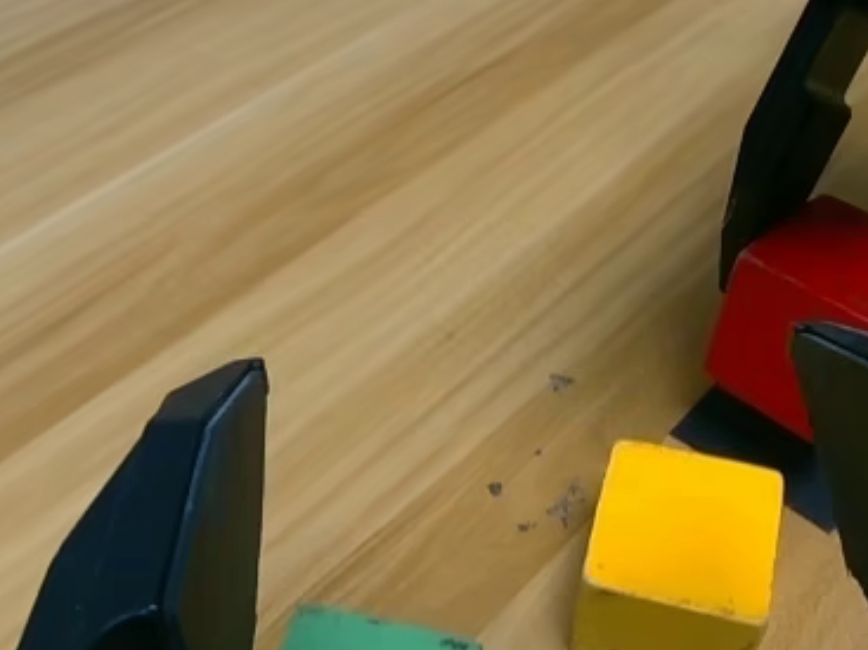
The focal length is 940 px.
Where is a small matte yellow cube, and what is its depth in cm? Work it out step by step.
Location: (677, 592)
Endpoints: (590, 550), (770, 589)
Apparent size = sqrt((770 - 590)^2 + (589 - 550)^2) = 184 px
True size ≈ 3.5 cm
Distance from the camera = focal length * true size / apparent size = 940 * 3.5 / 184 = 17.9 cm
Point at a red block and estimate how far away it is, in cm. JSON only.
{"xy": [833, 265], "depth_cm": 22.1}
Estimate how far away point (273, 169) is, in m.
0.34
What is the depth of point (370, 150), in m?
0.34
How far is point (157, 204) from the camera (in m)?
0.33
